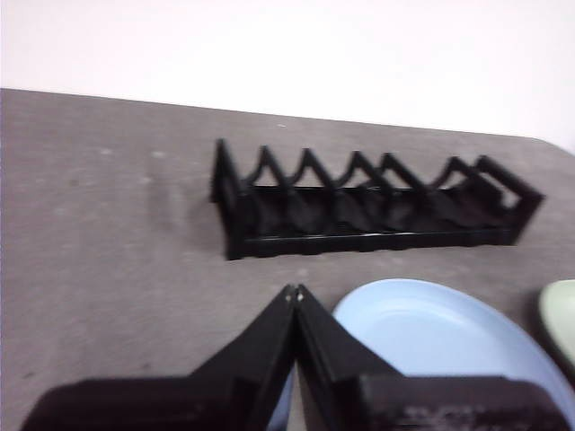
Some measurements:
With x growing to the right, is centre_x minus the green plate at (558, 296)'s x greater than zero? no
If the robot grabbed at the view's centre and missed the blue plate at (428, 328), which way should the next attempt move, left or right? right
